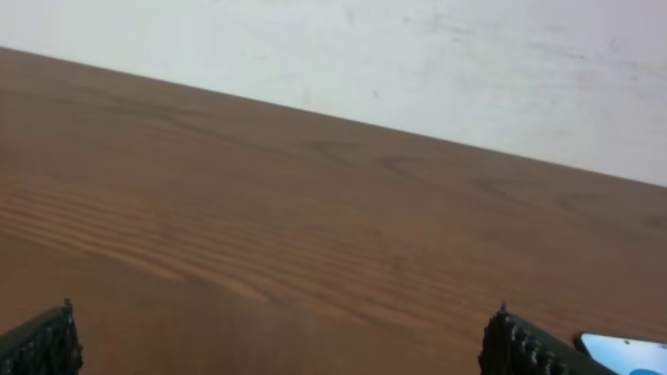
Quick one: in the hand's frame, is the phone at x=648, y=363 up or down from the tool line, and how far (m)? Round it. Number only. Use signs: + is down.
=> 0.18
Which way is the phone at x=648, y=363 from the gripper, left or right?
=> right
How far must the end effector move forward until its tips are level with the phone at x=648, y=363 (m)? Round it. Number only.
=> 0.16
